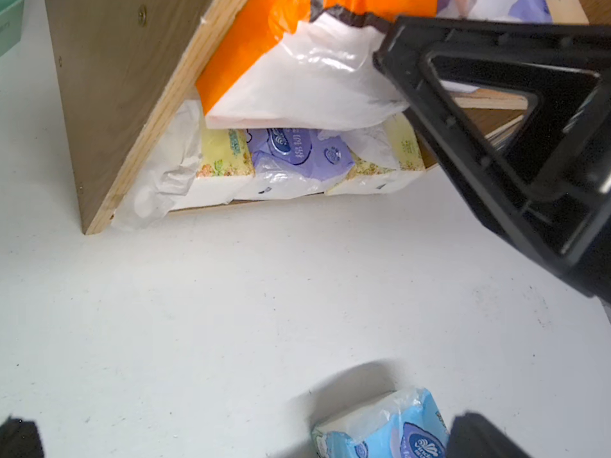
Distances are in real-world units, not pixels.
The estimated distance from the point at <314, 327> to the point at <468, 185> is 9.0 inches.
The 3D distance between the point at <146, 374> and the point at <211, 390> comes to 1.9 inches.
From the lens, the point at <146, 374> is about 11.2 inches away.
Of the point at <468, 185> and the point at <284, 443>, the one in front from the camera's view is the point at <468, 185>.
